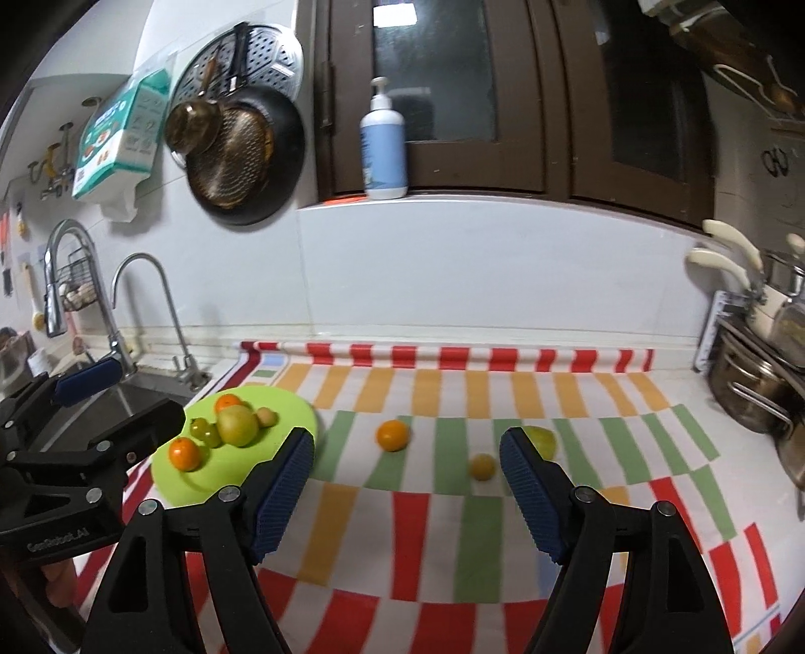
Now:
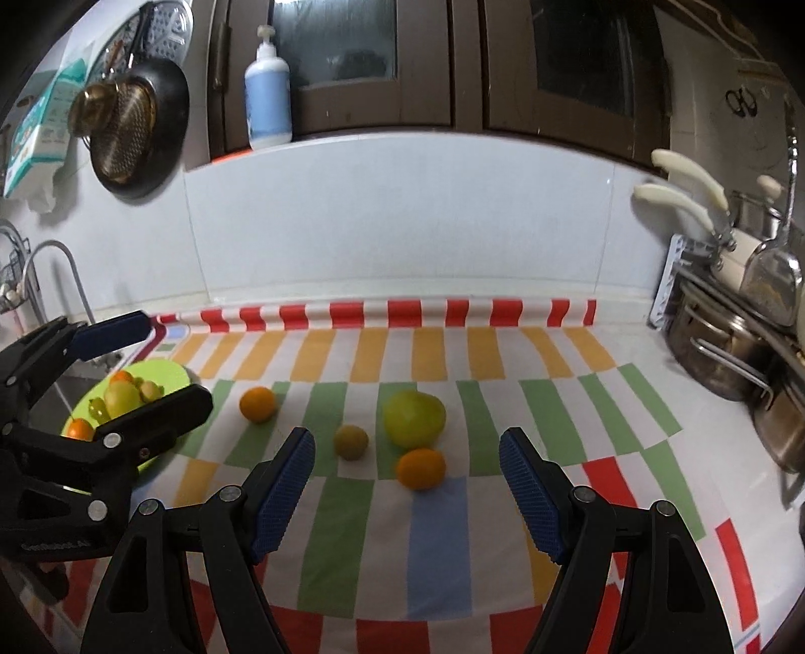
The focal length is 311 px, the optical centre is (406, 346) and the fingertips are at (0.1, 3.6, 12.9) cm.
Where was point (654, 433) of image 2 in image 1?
[699, 459]
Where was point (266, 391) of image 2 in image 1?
[400, 424]
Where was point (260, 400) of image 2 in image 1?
[395, 432]
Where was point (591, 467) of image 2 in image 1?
[654, 485]
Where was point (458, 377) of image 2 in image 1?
[551, 415]
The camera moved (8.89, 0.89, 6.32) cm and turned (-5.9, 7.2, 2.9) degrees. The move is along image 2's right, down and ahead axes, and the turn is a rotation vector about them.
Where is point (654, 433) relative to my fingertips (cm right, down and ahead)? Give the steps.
Match in image 1: (699, 459)
Lens distortion: too large to triangulate
Depth ≈ 22.7 cm
Right of the camera ≈ 24.7 cm
Down from the camera ≈ 8.7 cm
Offset = (right, down, depth) - fingertips = (24.7, 8.7, 22.7) - (0.1, 3.6, 12.9) = (24.6, 5.1, 9.8) cm
If I closed now, would that point be between the fingertips? no
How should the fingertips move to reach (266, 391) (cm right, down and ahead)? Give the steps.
Match in image 1: (400, 424)
Lens distortion: too large to triangulate
Depth ≈ 27.4 cm
Right of the camera ≈ -13.4 cm
Down from the camera ≈ 4.3 cm
Offset = (right, down, depth) - fingertips = (-13.4, 4.3, 27.4) - (0.1, 3.6, 12.9) = (-13.5, 0.7, 14.5) cm
If I closed now, would that point be between the fingertips? no
